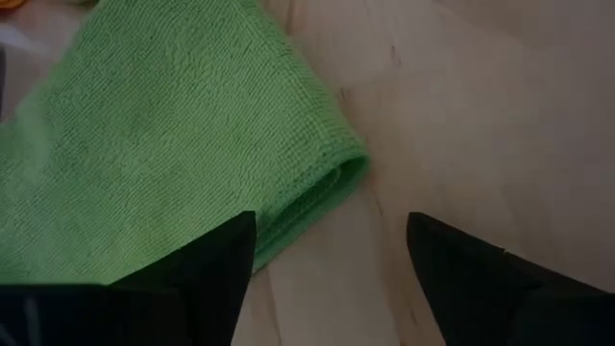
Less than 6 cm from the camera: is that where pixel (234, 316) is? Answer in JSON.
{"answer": false}
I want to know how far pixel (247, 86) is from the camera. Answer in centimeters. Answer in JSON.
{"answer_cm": 13.4}
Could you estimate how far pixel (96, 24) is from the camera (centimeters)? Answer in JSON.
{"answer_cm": 15.5}
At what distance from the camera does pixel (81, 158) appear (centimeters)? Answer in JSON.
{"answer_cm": 16.7}
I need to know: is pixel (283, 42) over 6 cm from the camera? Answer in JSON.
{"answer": true}
